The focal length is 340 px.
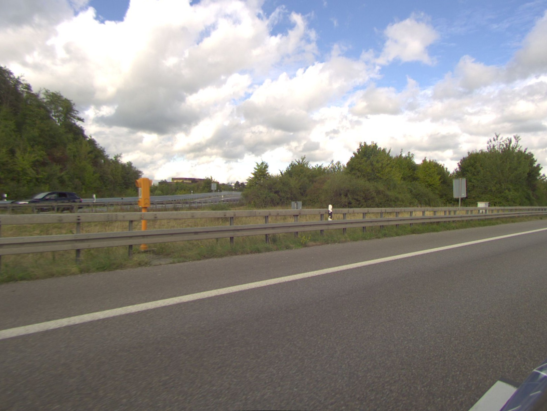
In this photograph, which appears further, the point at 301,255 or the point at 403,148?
the point at 403,148

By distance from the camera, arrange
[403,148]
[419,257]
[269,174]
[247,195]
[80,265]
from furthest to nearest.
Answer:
[403,148], [269,174], [247,195], [419,257], [80,265]

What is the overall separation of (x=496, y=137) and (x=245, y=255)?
140 ft

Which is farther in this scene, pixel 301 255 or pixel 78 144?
pixel 78 144

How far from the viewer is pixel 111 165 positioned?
7951cm

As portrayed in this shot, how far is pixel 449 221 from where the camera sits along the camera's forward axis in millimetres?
18496

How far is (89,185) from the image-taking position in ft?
206

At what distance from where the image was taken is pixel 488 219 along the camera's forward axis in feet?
76.5

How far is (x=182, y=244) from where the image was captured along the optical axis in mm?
9429

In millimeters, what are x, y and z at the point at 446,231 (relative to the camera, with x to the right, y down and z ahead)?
(8189, 1190, 16120)

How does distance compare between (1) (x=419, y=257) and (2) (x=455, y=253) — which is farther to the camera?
(2) (x=455, y=253)

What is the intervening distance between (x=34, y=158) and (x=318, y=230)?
179 feet

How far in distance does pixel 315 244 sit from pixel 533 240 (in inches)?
353

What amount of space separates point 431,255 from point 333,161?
70.8 meters

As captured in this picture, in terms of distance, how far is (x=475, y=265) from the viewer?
792cm

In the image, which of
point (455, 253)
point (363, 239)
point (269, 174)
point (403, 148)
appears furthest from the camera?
point (403, 148)

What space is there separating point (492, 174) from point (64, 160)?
226ft

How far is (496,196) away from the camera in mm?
39476

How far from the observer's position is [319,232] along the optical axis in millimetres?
12665

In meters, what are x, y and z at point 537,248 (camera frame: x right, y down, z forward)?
(8.65, 1.34, 11.16)

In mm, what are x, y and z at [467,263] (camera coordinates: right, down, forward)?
(4618, 1339, 8137)

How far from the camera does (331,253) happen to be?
9.32m

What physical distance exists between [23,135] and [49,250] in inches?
2453
